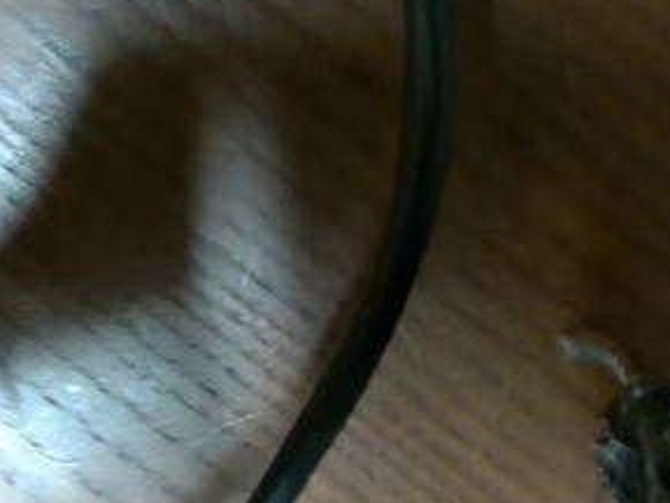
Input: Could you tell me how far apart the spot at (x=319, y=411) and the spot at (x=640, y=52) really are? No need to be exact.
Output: Estimated: 0.06 meters.
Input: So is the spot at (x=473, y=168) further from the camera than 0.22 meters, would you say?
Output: no
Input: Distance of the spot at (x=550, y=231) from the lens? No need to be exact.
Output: The spot at (x=550, y=231) sits about 0.10 meters away.
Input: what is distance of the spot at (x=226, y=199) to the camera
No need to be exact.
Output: Approximately 0.09 meters.
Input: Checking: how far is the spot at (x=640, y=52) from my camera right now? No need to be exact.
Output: 0.09 meters, roughly.
